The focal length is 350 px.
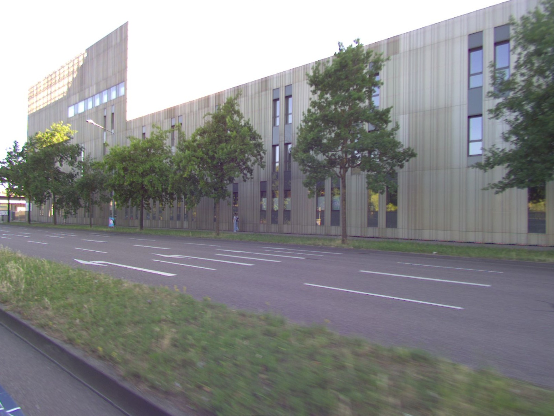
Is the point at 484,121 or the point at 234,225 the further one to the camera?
the point at 234,225

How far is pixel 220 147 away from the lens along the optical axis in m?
23.1

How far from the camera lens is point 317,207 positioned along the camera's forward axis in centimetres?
2734

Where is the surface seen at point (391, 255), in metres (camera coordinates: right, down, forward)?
(4.88, 1.97, 15.11)

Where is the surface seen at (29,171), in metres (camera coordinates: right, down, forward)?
(-29.30, -4.17, 39.53)

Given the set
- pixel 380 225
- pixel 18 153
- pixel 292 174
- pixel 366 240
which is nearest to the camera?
pixel 366 240

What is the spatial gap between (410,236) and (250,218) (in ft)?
45.8

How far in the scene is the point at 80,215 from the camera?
173ft

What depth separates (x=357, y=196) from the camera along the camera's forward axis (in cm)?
2524

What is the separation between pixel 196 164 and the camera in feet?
73.1

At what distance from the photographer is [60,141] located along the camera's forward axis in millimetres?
40018

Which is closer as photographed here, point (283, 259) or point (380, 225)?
point (283, 259)

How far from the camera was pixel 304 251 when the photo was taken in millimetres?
15988

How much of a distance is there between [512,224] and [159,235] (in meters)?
22.7

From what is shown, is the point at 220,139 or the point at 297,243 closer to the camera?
the point at 297,243

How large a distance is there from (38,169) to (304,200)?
3375 centimetres

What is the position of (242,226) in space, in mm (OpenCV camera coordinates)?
(-3210, 1643, 31913)

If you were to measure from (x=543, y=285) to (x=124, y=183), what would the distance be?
87.5 feet

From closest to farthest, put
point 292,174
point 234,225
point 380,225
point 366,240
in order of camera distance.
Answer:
point 366,240 → point 380,225 → point 292,174 → point 234,225

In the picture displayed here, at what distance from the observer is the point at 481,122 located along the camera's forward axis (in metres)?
23.0

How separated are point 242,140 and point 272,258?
41.1ft

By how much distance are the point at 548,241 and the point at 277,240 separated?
14191 millimetres

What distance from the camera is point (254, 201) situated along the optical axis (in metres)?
31.2
